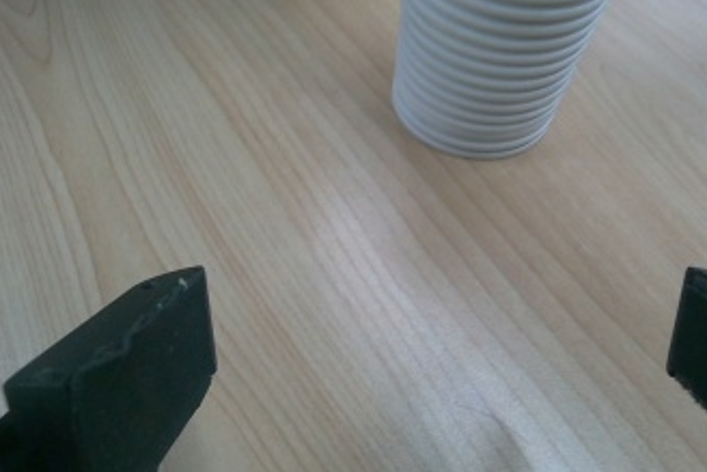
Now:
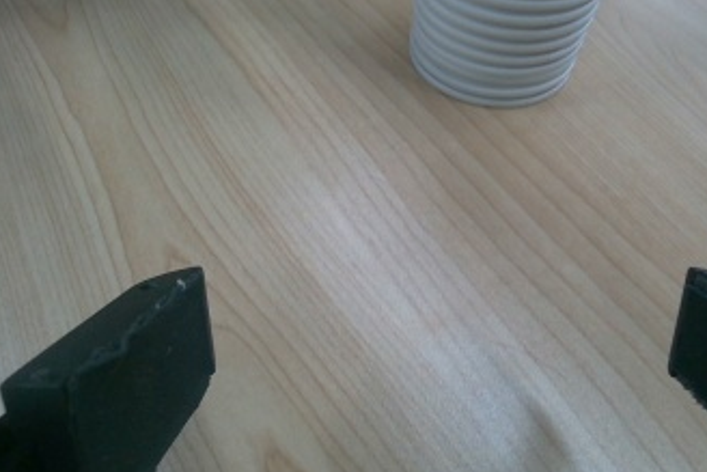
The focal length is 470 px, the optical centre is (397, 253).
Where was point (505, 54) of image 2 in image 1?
[483, 113]
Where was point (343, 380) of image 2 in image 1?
[314, 443]
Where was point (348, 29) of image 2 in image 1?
[332, 71]
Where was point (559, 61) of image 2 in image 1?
[536, 118]
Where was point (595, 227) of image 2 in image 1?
[566, 287]
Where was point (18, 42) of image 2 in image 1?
[1, 76]
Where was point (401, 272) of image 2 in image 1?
[375, 331]
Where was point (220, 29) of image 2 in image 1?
[206, 68]
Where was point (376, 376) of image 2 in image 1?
[346, 439]
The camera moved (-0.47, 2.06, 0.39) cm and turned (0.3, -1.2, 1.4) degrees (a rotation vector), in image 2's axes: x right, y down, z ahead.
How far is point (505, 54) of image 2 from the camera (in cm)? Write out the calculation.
Same point in image 1: (483, 113)
Lens distortion: small
With the camera's turn undone = (483, 113) rotated by (-0.3, 1.2, -1.4) degrees = (490, 113)
Disparity in y = 113 - 54 = 59 px
Pixels from centre = 113 - 253 = -140 px
Depth = (focal length * move down - pixels from centre * move ahead) / disparity = (470 * 2.06 - (-140) * 0.39) / 59 = (968.2 - (-54.6)) / 59 = 1022.8 / 59 = 17.3 cm
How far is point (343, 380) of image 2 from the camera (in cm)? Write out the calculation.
Same point in image 1: (314, 443)
Lens distortion: small
With the camera's turn undone = (314, 443) rotated by (-0.3, 1.2, -1.4) degrees = (329, 447)
Disparity in y = 447 - 380 = 67 px
Pixels from centre = 447 - 253 = 194 px
Depth = (focal length * move down - pixels from centre * move ahead) / disparity = (470 * 2.06 - 194 * 0.39) / 67 = (968.2 - 75.66) / 67 = 892.54 / 67 = 13.3 cm
